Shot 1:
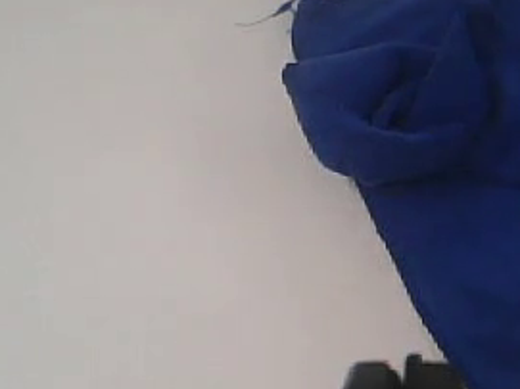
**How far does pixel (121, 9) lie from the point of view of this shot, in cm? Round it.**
approx. 62 centimetres

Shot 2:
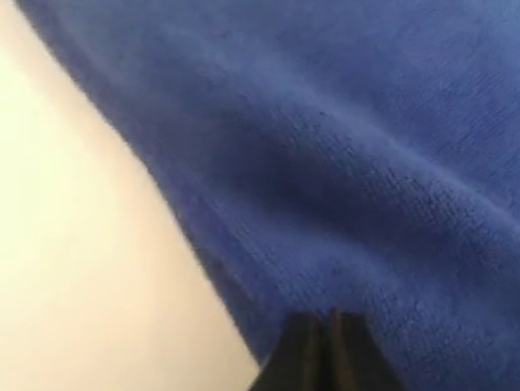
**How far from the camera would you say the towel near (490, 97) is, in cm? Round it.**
approx. 14 centimetres

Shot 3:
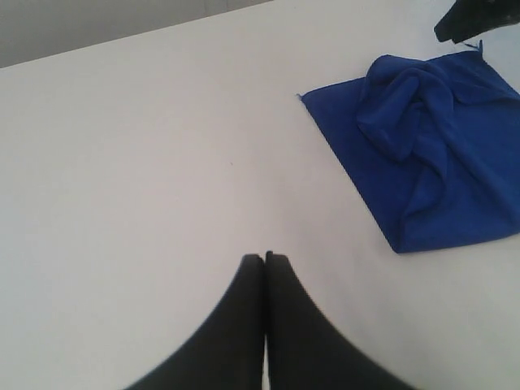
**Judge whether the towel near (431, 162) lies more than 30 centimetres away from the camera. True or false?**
true

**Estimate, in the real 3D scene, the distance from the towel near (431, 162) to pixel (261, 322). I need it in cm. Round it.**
approx. 45 centimetres

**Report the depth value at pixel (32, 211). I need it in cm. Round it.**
approx. 49 centimetres

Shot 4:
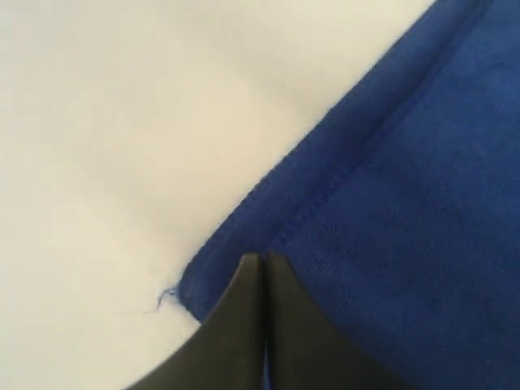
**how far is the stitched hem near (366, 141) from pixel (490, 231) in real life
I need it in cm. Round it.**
approx. 6 centimetres

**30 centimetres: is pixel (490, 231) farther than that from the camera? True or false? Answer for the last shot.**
false

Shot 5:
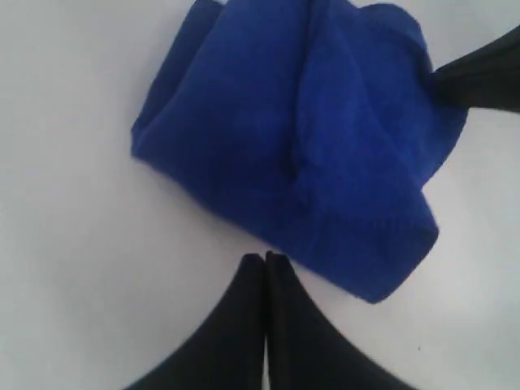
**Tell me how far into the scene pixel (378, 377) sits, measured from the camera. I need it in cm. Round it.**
approx. 6 centimetres

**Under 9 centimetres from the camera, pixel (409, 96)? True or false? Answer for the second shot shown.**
false

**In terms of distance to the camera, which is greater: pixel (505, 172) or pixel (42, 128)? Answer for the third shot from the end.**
pixel (42, 128)

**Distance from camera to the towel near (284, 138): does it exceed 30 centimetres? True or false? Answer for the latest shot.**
false

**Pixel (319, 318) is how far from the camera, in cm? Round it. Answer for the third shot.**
approx. 8 centimetres

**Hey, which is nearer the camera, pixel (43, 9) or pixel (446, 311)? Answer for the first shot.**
pixel (446, 311)

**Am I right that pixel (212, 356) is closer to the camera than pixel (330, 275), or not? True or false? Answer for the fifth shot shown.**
true

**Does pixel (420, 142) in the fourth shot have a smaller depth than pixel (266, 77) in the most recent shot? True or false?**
true

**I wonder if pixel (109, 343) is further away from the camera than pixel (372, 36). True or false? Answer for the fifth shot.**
false

